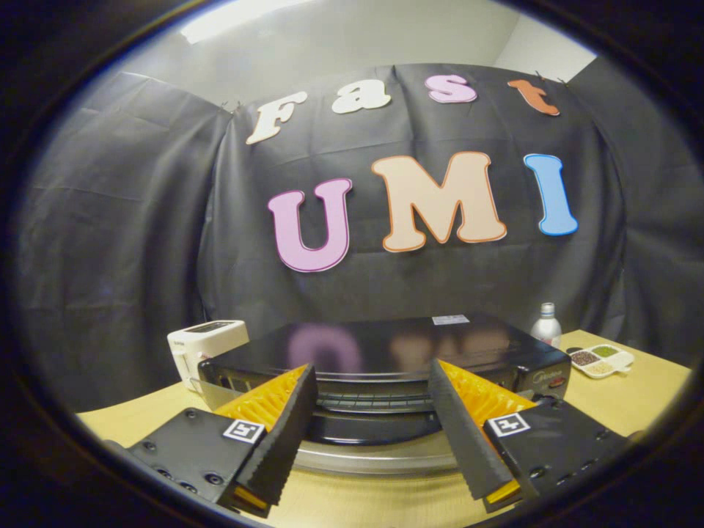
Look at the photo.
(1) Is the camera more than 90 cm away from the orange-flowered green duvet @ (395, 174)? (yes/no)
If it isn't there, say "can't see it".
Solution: can't see it
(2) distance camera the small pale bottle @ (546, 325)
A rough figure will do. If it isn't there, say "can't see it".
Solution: ~30 cm
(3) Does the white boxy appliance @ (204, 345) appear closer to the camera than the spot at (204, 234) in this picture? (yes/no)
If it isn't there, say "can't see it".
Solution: Yes
